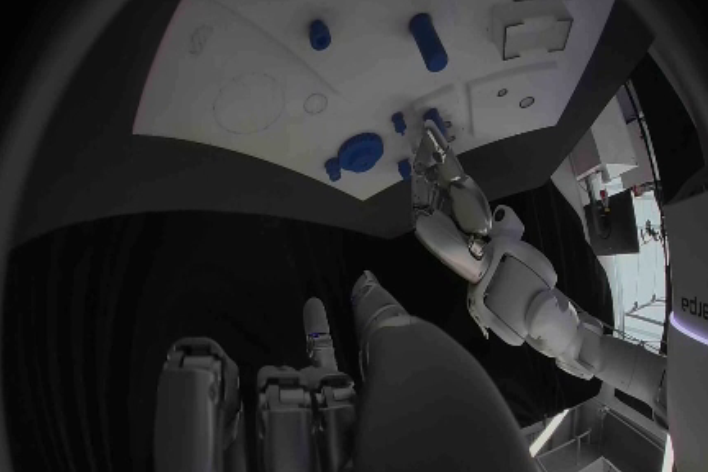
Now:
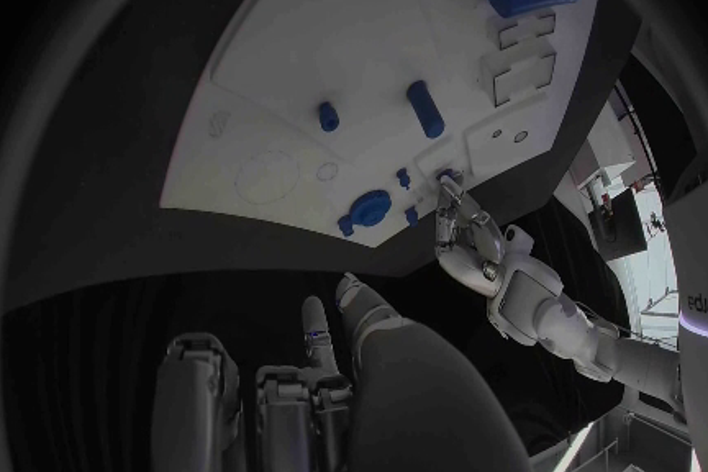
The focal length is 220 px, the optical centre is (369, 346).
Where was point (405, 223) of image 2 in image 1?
[398, 177]
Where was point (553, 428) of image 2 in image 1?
[530, 409]
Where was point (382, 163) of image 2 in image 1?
[377, 100]
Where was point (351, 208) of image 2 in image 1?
[340, 150]
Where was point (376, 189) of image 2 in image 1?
[368, 131]
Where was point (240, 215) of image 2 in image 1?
[218, 146]
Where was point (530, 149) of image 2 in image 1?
[534, 119]
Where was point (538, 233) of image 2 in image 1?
[531, 216]
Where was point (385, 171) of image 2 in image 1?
[380, 111]
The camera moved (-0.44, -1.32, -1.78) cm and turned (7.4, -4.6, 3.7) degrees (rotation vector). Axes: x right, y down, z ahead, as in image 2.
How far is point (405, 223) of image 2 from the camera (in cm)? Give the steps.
In image 1: (398, 177)
Lens distortion: too large to triangulate
Estimated depth: about 41.1 cm
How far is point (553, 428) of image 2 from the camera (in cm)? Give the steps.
In image 1: (530, 409)
Lens distortion: too large to triangulate
Estimated depth: about 106.2 cm
